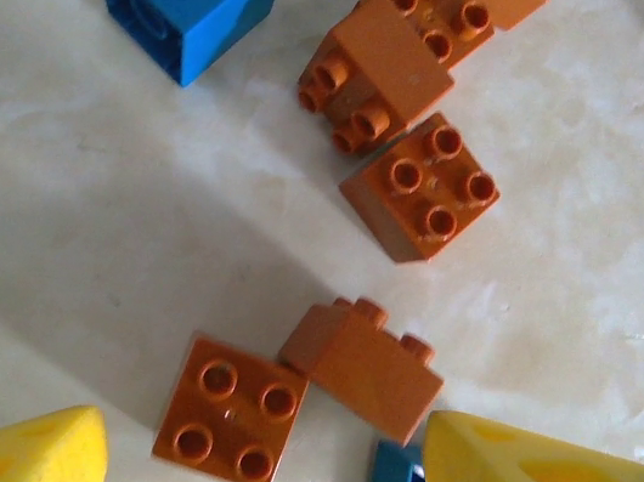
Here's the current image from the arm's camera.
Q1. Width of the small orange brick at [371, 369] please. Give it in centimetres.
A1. Probably around 2.1 centimetres.

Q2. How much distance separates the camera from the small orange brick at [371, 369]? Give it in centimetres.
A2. The depth is 11.5 centimetres.

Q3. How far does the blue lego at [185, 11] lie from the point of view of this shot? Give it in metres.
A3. It's about 0.112 metres away.

